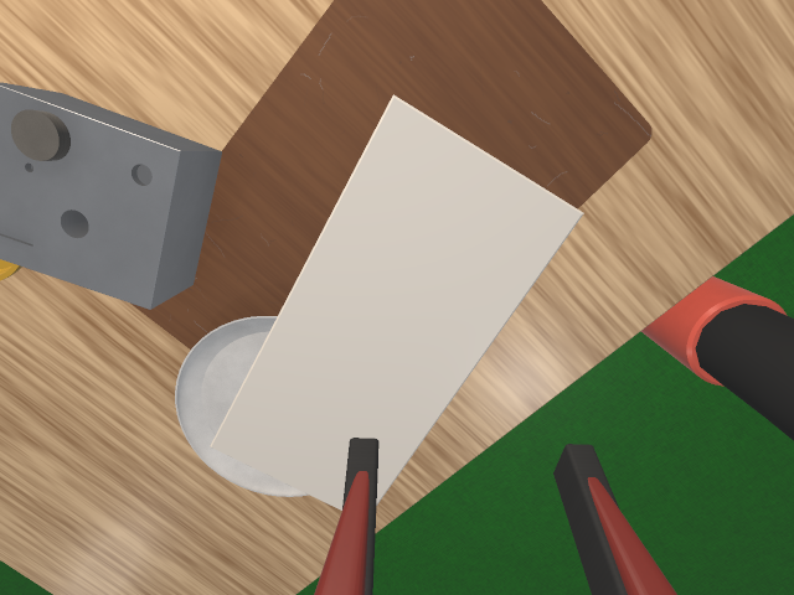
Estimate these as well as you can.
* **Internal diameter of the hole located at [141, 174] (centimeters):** 1.5
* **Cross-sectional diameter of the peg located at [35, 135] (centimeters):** 3.4
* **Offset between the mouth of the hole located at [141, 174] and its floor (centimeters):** 0.7
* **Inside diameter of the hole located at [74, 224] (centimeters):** 2.2
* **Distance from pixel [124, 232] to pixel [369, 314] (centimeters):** 26.0
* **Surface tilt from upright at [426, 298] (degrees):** 90
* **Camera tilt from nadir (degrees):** 18
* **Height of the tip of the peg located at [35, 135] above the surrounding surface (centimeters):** 1.1
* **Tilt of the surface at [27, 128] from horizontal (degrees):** 0
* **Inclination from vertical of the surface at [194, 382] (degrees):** 65
